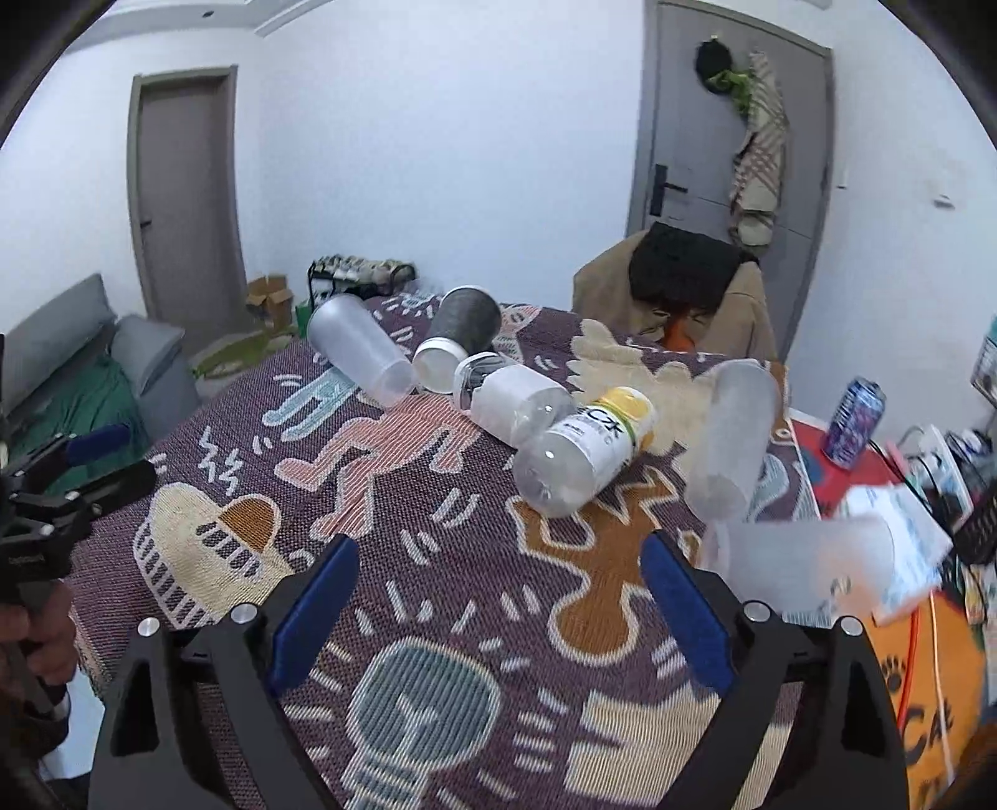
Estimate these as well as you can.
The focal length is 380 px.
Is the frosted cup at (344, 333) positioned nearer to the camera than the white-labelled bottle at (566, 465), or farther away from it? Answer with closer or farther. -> Farther.
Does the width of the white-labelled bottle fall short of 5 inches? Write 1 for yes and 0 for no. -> 1
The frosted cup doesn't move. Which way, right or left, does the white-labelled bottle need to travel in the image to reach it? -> Left.
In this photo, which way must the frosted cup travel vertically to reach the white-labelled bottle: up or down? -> Down.
